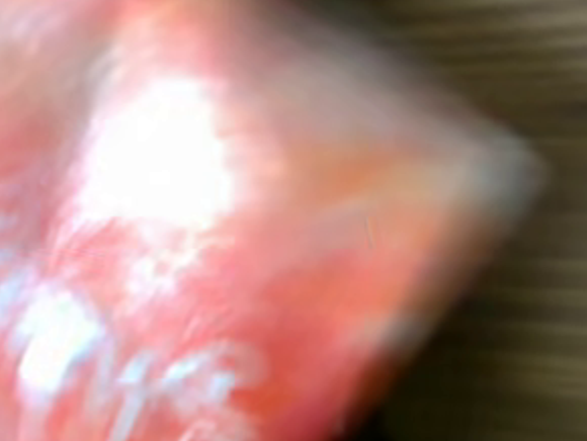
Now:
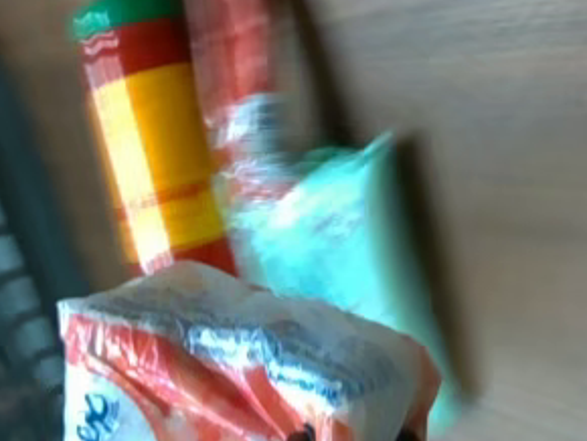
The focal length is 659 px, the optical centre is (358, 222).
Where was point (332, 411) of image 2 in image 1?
moved
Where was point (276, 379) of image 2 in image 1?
moved
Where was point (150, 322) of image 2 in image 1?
moved
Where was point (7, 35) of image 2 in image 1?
out of view
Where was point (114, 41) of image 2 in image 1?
out of view
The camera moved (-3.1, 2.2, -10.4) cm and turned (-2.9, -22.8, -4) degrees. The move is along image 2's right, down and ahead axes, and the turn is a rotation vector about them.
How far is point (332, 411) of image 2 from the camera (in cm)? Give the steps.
In image 1: it moved, so can't triangulate
Depth ≈ 8.6 cm
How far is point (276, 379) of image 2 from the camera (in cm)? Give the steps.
In image 1: it moved, so can't triangulate
Depth ≈ 9.9 cm
